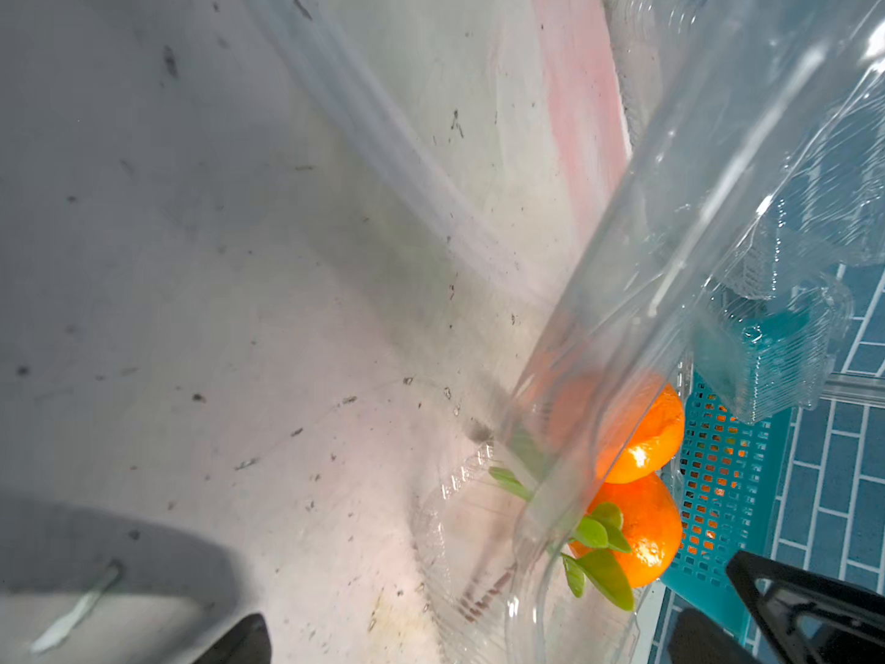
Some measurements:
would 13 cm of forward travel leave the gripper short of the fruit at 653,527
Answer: No.
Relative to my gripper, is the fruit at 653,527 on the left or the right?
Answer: Right.
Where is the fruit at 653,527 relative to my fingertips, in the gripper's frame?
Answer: Right: 8.0 cm / down: 4.8 cm / forward: 7.2 cm.
